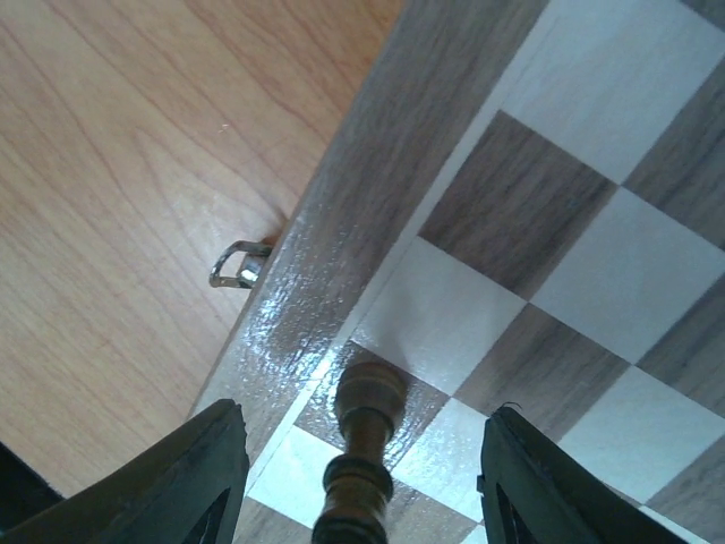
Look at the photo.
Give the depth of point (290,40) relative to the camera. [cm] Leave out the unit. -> 11.0
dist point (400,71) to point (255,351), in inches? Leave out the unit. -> 2.9
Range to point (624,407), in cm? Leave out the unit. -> 10.7
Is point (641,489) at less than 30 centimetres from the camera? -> Yes
